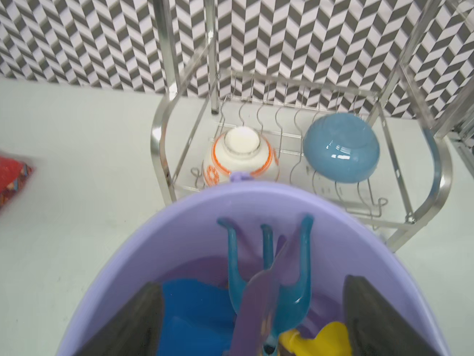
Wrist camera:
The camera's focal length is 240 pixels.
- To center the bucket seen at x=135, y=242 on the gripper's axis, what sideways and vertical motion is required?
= left by 6.3 centimeters and down by 2.4 centimeters
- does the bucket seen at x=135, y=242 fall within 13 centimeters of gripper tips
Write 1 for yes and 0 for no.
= 1
